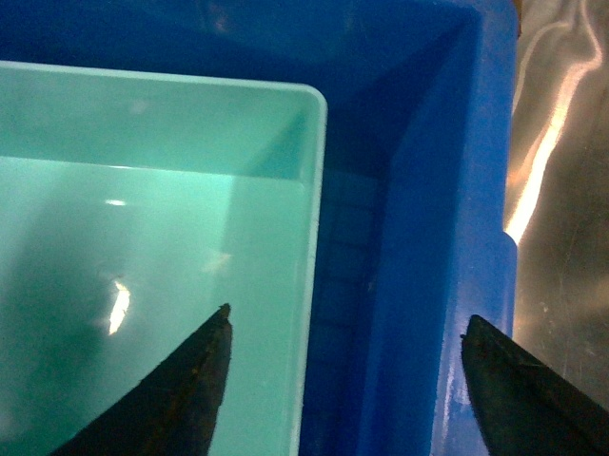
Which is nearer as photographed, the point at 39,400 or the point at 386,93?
the point at 386,93

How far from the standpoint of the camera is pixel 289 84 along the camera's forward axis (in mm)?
193

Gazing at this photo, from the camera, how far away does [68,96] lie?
0.212 m

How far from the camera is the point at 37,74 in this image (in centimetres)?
19.8

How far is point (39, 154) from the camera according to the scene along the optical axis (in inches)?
11.42

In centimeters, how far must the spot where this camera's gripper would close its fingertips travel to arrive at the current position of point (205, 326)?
3.6

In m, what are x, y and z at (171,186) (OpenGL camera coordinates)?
(-0.106, 0.038, -0.290)

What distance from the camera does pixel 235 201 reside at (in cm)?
28.7

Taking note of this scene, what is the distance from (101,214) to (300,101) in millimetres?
185

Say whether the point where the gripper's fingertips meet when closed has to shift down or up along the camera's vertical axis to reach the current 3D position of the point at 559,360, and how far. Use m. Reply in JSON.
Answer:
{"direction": "down", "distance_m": 0.073}

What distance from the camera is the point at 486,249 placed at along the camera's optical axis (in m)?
0.125

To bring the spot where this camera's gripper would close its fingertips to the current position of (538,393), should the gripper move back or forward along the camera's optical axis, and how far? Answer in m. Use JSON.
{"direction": "back", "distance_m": 0.030}

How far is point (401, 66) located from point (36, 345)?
11.76 inches

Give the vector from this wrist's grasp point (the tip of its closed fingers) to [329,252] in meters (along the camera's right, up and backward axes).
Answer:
(0.005, 0.011, -0.184)

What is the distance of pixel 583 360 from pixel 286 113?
28.7cm

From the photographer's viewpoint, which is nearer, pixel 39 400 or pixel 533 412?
pixel 533 412

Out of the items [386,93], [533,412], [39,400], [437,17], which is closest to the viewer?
[533,412]

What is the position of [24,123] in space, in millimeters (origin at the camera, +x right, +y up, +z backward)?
(-185, 73, -245)

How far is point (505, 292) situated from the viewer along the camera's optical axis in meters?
0.122

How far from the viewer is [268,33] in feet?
0.623

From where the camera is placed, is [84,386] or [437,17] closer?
[437,17]

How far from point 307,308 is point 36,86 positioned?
19.1 cm

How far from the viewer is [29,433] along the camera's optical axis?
252 millimetres

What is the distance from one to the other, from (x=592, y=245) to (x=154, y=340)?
353 mm

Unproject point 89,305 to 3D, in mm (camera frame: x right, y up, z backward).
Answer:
(-159, -50, -272)

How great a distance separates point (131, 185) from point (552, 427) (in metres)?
0.297

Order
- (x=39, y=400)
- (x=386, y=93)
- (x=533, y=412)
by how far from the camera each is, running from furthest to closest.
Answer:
(x=39, y=400) > (x=386, y=93) > (x=533, y=412)
